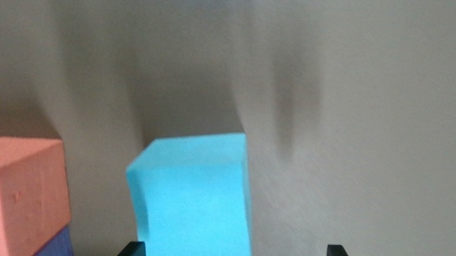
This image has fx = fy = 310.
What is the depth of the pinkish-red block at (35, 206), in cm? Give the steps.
True size: about 7.1 cm
Edge pixels: (35, 139), (35, 253)
Size in the image = 253 - 139 = 114 px
Distance = focal length * true size / size in the image = 310 * 7.1 / 114 = 19.3 cm
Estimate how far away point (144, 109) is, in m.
0.201
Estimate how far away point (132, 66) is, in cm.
19.3
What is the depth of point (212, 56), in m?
0.193
